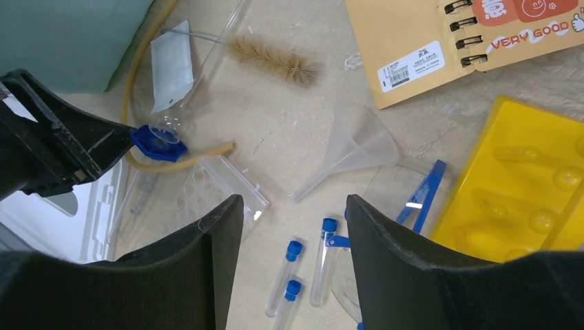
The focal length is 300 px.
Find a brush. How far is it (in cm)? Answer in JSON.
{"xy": [288, 65], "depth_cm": 26.7}
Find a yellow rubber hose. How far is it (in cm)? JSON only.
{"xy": [189, 163], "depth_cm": 30.8}
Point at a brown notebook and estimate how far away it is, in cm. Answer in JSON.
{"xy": [430, 40], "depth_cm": 21.1}
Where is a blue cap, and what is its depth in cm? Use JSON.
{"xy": [295, 247], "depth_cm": 27.8}
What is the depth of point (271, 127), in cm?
29.2
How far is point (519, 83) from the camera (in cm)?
21.0
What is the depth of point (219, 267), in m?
0.103
